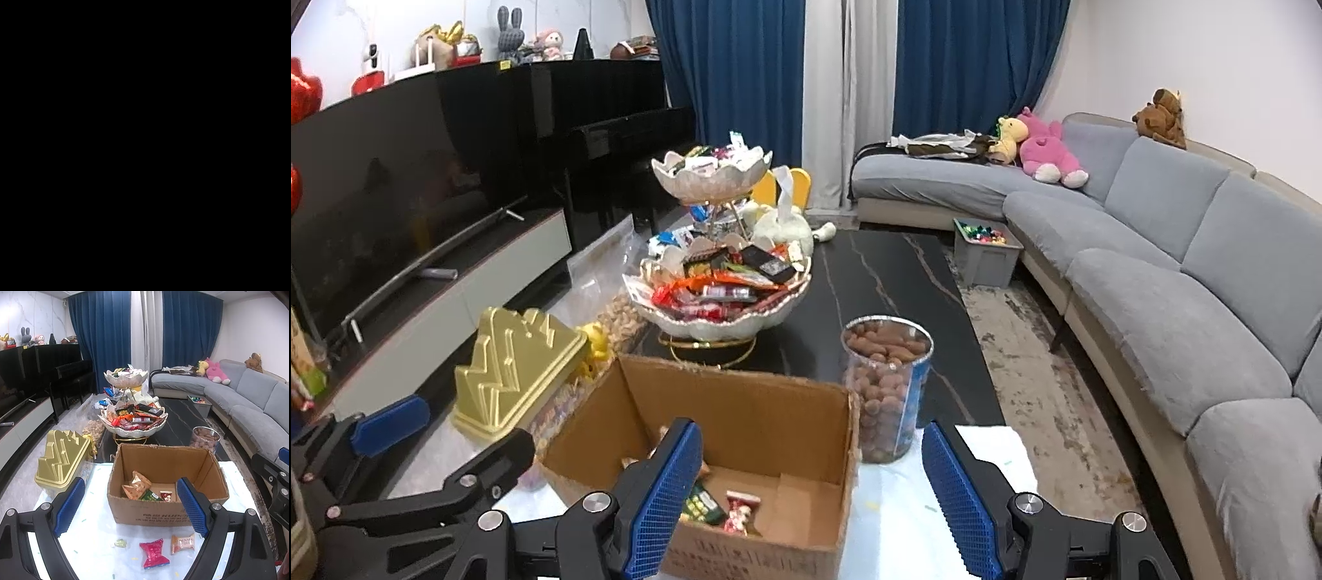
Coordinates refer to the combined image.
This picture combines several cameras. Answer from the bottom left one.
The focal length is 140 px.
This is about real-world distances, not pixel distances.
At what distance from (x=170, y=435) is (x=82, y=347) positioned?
2613 millimetres

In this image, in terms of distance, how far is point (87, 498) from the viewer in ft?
1.139

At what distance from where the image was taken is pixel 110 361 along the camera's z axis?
2.217 metres

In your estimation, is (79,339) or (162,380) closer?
(162,380)

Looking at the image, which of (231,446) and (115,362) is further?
(115,362)

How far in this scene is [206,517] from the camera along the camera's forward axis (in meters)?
0.064

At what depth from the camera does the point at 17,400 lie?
1.021m

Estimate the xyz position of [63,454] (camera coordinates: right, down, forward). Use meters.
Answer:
(-0.209, 0.049, 0.305)

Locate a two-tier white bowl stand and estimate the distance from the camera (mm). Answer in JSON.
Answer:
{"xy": [132, 424], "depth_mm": 508}

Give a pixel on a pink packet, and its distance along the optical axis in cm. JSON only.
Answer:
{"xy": [154, 552], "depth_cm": 21.3}

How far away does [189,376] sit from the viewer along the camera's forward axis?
1897mm

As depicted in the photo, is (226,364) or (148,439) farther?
(226,364)

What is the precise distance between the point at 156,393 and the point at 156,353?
3.375ft

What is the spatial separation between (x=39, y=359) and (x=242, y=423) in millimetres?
2286

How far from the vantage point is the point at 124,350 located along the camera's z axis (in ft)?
6.970

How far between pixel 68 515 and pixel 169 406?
93.8cm

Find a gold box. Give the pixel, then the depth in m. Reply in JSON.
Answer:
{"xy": [61, 462], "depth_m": 0.297}

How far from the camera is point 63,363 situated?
1.707m

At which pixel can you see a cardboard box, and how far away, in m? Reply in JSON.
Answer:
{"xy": [168, 515], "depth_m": 0.239}

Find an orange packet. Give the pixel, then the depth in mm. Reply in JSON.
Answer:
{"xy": [183, 544], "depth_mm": 231}

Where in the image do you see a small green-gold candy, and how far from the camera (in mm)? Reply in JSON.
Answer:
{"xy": [121, 542], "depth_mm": 244}

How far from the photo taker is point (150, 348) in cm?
219.0

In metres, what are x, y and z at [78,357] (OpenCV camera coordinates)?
(-1.251, -1.587, 2.166)
